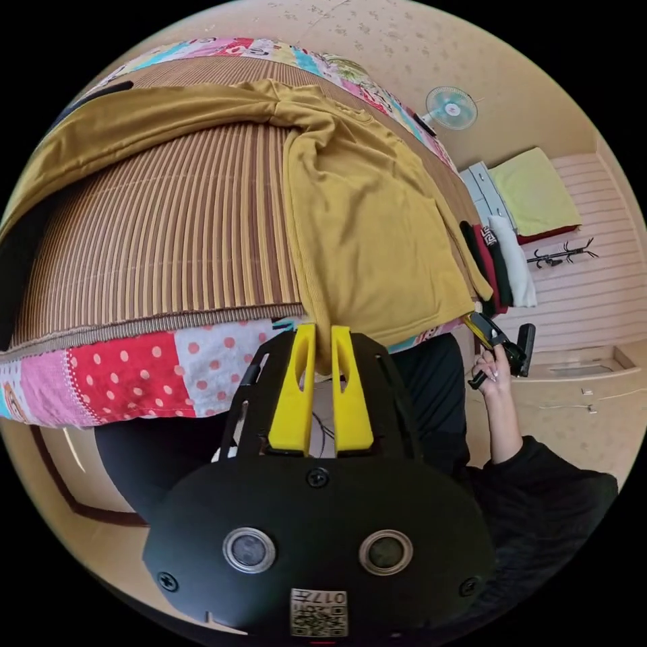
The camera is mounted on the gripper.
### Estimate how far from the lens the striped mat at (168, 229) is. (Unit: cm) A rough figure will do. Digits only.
12

